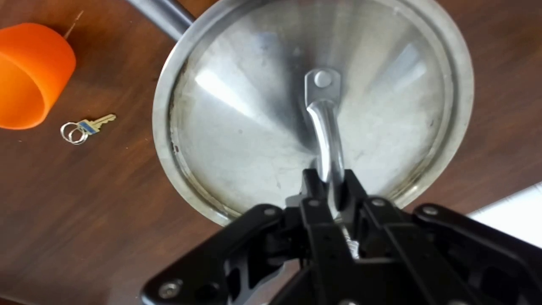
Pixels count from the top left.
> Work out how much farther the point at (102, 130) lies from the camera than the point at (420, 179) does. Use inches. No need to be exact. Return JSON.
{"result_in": 7}
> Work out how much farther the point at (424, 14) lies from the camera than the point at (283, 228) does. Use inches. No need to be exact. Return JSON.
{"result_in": 1}
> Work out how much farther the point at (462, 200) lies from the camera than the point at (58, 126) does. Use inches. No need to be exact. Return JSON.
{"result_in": 5}
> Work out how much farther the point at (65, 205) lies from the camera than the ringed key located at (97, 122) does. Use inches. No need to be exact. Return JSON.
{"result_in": 4}
